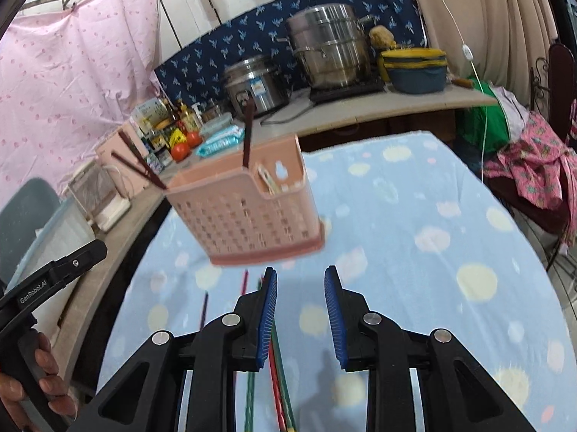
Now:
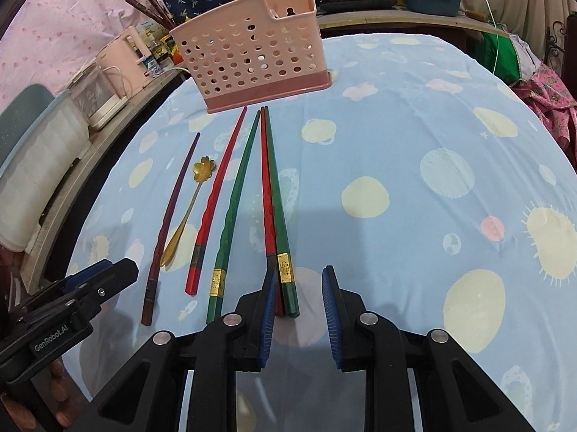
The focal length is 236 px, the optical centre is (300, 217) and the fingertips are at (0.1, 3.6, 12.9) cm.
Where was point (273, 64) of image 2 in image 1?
[268, 234]
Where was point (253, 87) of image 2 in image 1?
[252, 251]
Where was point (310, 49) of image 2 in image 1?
[302, 220]
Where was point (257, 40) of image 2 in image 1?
[250, 214]
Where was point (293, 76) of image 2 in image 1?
[288, 243]
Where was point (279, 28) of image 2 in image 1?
[269, 204]
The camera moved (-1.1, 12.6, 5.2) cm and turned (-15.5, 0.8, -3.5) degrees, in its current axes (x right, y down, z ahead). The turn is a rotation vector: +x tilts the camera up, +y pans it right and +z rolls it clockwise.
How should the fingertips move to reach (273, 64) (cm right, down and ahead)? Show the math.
Same point in image 1: (268, 234)
Lens distortion: too large to triangulate
Estimated depth ~ 24.3 cm
Right of the camera ~ -3.2 cm
Down from the camera ~ -18.8 cm
Offset = (right, down, depth) - fingertips = (-3.2, -18.8, 24.3) - (0.1, 3.6, 12.9) = (-3.3, -22.4, 11.4) cm
Between the fingers? no
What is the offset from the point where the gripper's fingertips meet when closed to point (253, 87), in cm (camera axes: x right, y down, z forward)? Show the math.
Same point in image 1: (252, 251)
Lens distortion: too large to triangulate
Estimated depth ~ 27.0 cm
Right of the camera ~ -6.1 cm
Down from the camera ~ -16.9 cm
Offset = (right, down, depth) - fingertips = (-6.1, -16.9, 27.0) - (0.1, 3.6, 12.9) = (-6.2, -20.5, 14.1) cm
Between the fingers? no
